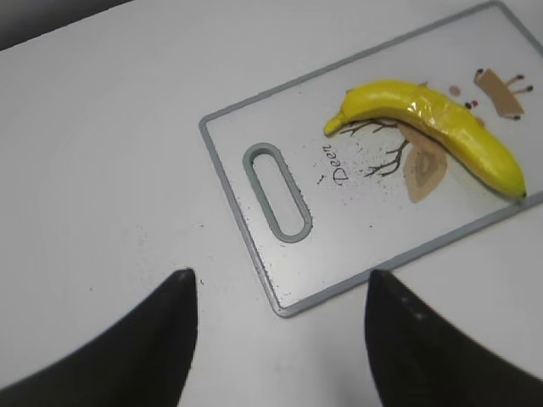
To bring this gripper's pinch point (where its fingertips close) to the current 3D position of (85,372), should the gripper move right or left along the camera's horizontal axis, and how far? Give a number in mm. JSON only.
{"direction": "left", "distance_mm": 33}

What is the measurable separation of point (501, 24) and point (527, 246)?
0.800 ft

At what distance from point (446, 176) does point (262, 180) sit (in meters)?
0.18

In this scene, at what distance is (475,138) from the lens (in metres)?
0.37

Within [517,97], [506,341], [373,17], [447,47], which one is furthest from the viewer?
[373,17]

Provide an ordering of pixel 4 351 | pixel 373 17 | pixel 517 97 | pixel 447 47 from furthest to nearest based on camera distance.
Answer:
pixel 373 17, pixel 447 47, pixel 517 97, pixel 4 351

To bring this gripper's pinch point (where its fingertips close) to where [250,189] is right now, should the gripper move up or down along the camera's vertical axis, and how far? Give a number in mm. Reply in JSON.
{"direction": "up", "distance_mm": 34}

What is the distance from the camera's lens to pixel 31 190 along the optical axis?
442 mm

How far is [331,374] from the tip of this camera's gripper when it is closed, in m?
0.27

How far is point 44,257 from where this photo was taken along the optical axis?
1.357 feet

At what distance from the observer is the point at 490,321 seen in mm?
353

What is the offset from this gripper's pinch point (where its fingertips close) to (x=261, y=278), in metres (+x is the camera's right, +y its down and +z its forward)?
(-0.013, 0.048, 0.260)

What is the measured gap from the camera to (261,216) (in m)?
0.40

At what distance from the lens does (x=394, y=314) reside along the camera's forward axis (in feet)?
0.36

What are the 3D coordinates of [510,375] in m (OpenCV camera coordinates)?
(0.040, 0.032, 0.072)

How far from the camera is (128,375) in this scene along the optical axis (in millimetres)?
83

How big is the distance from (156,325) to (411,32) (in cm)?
45.2

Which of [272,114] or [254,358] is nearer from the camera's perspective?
[254,358]

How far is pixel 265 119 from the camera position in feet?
1.44

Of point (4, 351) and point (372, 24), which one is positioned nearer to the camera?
point (4, 351)

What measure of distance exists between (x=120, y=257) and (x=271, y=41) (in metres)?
0.29

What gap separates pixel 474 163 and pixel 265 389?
10.53 inches

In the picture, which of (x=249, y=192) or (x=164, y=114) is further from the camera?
(x=164, y=114)

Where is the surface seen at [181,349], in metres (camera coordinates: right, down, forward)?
(-0.024, 0.041, 0.108)

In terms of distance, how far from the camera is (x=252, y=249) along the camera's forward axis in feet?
1.28

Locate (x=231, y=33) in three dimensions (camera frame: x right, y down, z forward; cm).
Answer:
(-5.0, -18.4, 48.9)

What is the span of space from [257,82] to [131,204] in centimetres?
18.8
